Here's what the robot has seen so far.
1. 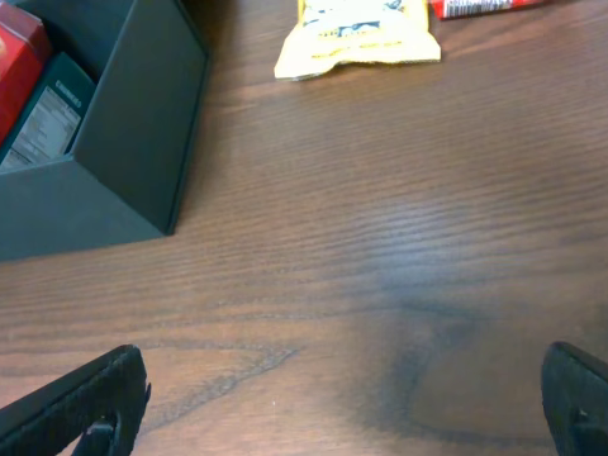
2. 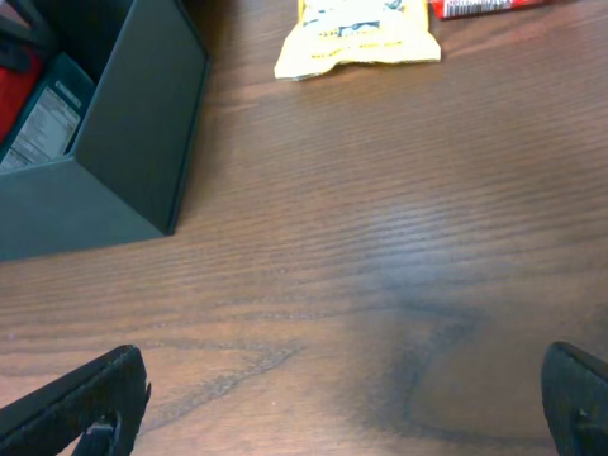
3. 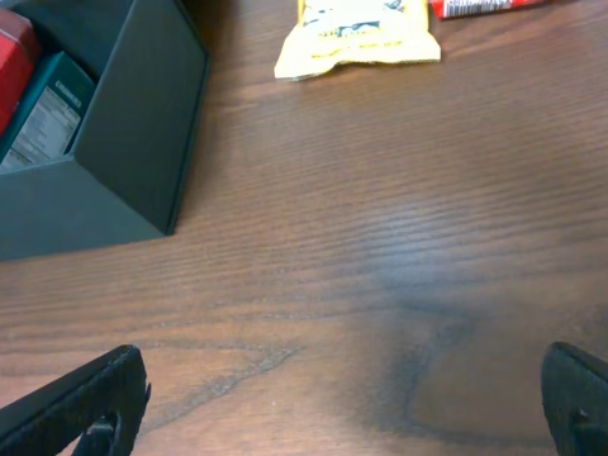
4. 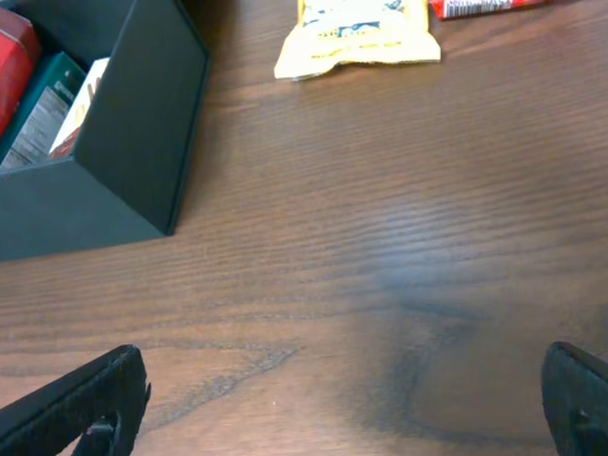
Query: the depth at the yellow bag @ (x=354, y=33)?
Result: About 27.2 centimetres.
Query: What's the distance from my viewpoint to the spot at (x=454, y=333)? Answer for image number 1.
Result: About 17.9 centimetres.
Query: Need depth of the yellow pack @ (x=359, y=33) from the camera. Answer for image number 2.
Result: About 27.1 centimetres.
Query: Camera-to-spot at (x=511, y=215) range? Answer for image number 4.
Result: About 19.8 centimetres.
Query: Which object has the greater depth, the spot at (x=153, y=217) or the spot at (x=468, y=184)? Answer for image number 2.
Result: The spot at (x=153, y=217).
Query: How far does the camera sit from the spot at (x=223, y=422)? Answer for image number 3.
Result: About 19.3 centimetres.
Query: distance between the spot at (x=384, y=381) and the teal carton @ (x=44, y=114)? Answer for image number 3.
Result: About 30.8 centimetres.
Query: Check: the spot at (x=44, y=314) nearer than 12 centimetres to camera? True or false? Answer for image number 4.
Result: False.
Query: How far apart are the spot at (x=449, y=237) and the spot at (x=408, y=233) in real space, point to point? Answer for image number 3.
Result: About 2.1 centimetres.
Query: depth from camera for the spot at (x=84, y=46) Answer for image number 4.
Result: About 34.9 centimetres.
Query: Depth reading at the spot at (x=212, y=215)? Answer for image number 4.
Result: About 26.0 centimetres.
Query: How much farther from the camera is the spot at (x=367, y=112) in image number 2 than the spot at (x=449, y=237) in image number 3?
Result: 6.1 centimetres.
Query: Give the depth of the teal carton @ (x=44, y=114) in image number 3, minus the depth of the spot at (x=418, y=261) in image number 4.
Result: 11.8 centimetres.
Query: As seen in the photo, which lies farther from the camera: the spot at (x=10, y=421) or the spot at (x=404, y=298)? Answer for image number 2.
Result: The spot at (x=404, y=298).
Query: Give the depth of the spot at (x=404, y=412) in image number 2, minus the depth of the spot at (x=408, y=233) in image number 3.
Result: -4.1 centimetres.
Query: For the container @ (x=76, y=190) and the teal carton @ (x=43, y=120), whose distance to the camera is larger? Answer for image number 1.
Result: The teal carton.
